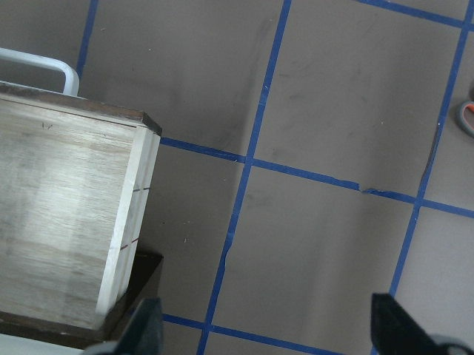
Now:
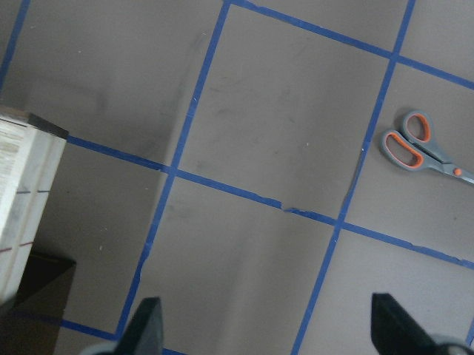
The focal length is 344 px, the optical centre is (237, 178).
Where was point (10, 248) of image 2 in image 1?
[127, 245]
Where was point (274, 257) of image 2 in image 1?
[354, 238]
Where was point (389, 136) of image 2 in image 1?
[466, 108]
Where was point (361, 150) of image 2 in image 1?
[437, 124]
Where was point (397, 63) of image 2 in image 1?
[469, 32]
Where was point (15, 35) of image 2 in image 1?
[86, 39]
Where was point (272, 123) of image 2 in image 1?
[344, 104]
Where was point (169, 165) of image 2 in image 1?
[245, 155]
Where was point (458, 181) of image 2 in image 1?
out of view
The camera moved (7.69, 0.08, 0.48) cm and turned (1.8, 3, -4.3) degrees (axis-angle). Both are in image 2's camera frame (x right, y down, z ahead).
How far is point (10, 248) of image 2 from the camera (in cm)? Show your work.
Same point in image 1: (127, 245)
Lens distortion: small
With the camera's turn undone = (127, 245) rotated by (-1.8, -3, 4.3) degrees = (101, 248)
Parallax in x = 101 - 10 = 91 px
Pixels from centre = 101 - 237 = -136 px
Depth = (focal length × move right - pixels from centre × move ahead) / parallax = (344 × 7.69 - (-136) × 0.48) / 91 = (2645.36 - (-65.28)) / 91 = 2710.64 / 91 = 29.8 cm
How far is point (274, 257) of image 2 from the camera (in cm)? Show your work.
Same point in image 1: (354, 238)
Lens distortion: small
With the camera's turn undone = (354, 238) rotated by (-1.8, -3, 4.3) degrees = (330, 256)
Parallax in x = 330 - 274 = 56 px
Pixels from centre = 330 - 237 = 93 px
Depth = (focal length × move right - pixels from centre × move ahead) / parallax = (344 × 7.69 - 93 × 0.48) / 56 = (2645.36 - 44.64) / 56 = 2600.72 / 56 = 46.4 cm
